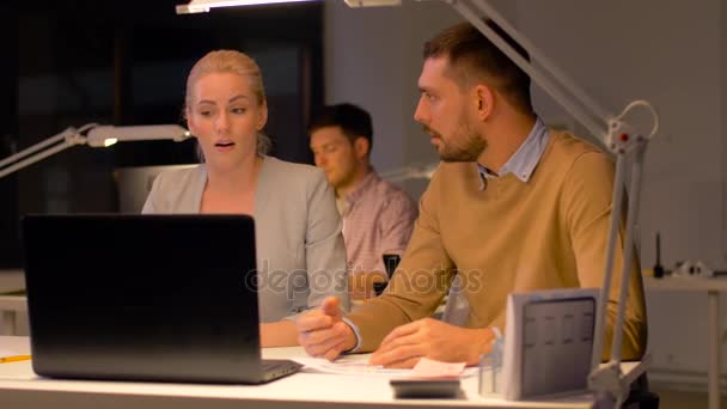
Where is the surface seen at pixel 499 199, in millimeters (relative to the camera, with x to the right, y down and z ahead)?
(312, -12, 2438)

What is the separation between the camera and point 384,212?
4719mm

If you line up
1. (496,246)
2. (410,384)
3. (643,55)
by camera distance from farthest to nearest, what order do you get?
(643,55) → (496,246) → (410,384)

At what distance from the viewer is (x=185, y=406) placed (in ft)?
5.55

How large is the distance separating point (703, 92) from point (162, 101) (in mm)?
3177

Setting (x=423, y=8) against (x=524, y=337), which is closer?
(x=524, y=337)

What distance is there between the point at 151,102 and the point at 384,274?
2.90m

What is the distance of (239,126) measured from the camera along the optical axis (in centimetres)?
262

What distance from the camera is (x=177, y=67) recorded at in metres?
6.54

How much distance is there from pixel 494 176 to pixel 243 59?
28.4 inches

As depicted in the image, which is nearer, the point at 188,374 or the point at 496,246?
the point at 188,374

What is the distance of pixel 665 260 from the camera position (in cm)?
590

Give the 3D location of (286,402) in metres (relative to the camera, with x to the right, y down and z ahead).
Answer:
(-0.12, 0.31, 1.65)

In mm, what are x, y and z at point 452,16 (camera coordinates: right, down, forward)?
(531, -1123, 6324)

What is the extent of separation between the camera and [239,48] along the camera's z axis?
6707mm

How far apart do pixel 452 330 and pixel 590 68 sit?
4353mm

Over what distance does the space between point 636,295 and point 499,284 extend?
0.39m

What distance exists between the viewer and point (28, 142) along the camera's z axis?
5934 millimetres

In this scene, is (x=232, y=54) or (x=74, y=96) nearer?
(x=232, y=54)

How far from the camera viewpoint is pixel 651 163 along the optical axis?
5.89 meters

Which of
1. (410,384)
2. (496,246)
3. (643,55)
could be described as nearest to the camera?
(410,384)

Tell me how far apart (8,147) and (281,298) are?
3.64 meters

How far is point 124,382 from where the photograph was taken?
71.0 inches
